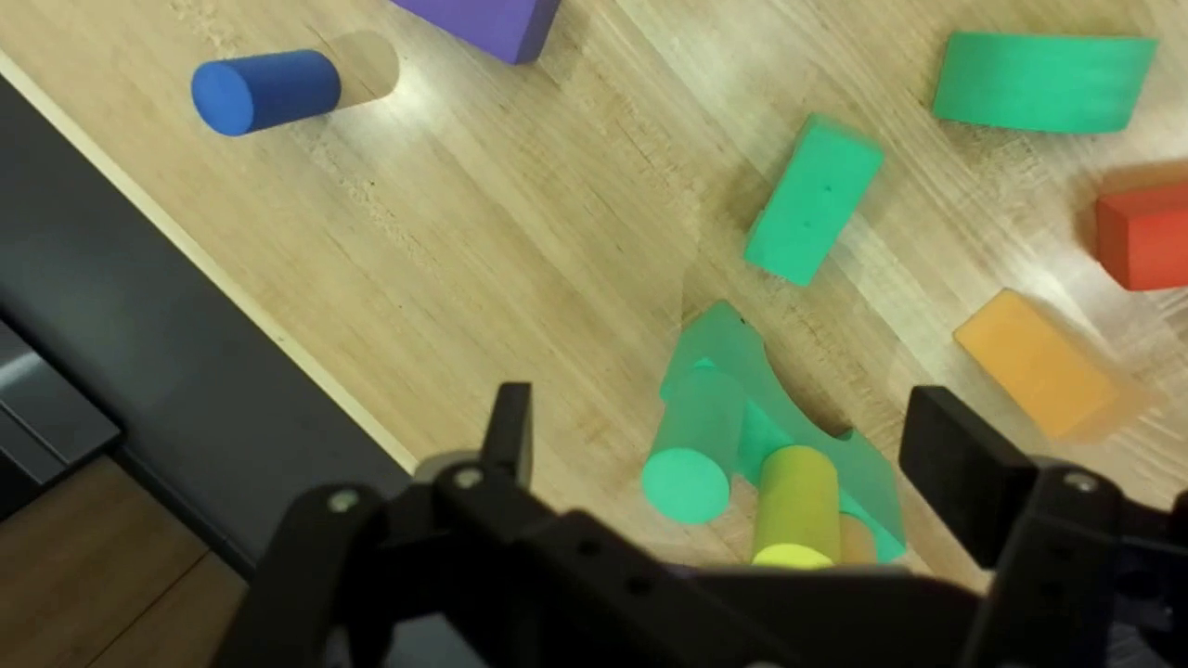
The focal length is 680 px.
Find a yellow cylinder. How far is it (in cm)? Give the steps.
Position in the image: (798, 502)
Opposite edges: (759, 504), (840, 511)
Size in the image = √((840 - 759)² + (511 - 504)²) = 81 px
Real size ≈ 3.7 cm
Distance = focal length · real size / size in the image = 680 · 3.7 / 81 = 31.1 cm
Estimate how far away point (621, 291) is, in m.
0.426
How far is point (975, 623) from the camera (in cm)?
7.6
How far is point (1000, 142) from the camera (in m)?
0.332
